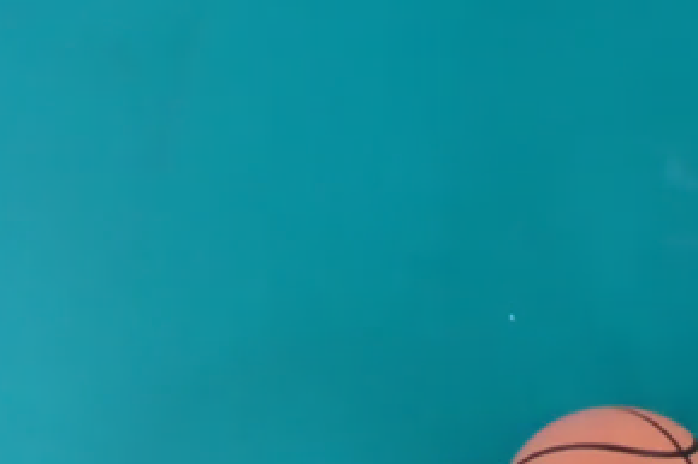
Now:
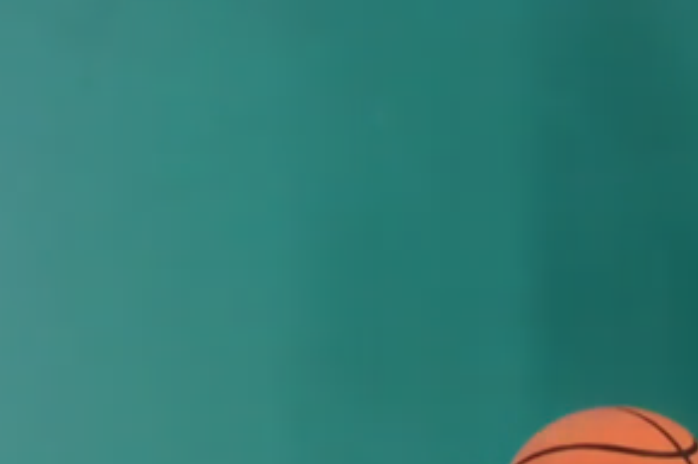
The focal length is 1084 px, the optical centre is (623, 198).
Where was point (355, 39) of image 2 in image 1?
[620, 44]
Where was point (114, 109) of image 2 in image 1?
[202, 200]
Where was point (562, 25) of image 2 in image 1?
out of view
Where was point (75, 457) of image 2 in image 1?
out of view
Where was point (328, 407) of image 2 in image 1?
out of view
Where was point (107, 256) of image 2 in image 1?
out of view
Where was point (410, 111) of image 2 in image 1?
out of view
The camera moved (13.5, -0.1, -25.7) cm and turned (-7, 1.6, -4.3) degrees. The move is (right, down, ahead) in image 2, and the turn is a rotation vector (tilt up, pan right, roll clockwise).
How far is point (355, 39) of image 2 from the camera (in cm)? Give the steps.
Match in image 1: (620, 44)
Lens distortion: small
Corrected for the turn = (620, 44) rotated by (7, -1.6, 4.3) degrees = (606, -95)
Disparity in x = 606 - 355 = 251 px
Pixels from centre = 606 - 623 = -17 px
Depth = (focal length * move right - pixels from centre * move ahead) / disparity = (1084 * 13.5 - (-17) * (-25.7)) / 251 = (14634 - 436.9) / 251 = 14197.1 / 251 = 56.6 cm
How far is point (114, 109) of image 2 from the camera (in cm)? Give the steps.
Match in image 1: (202, 200)
Lens distortion: small
Corrected for the turn = (202, 200) rotated by (7, -1.6, 4.3) degrees = (169, 33)
Disparity in y = 33 - 109 = -76 px
Pixels from centre = 33 - 198 = -165 px
Depth = (focal length * move down - pixels from centre * move ahead) / disparity = (1084 * (-0.1) - (-165) * (-25.7)) / (-76) = (-108.4 - 4240.5) / (-76) = -4348.9 / (-76) = 57.2 cm
